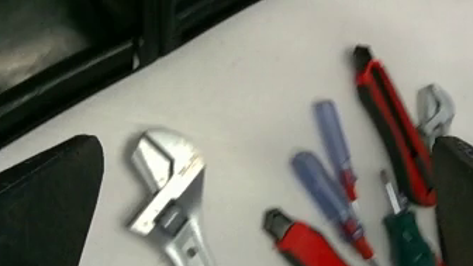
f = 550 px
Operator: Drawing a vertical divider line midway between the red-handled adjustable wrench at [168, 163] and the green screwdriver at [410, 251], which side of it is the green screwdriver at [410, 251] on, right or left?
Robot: right
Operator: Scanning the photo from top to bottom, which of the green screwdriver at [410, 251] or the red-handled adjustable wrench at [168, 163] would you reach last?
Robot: the green screwdriver
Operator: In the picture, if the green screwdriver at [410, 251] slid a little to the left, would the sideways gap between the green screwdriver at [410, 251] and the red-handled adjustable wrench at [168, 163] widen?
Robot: no
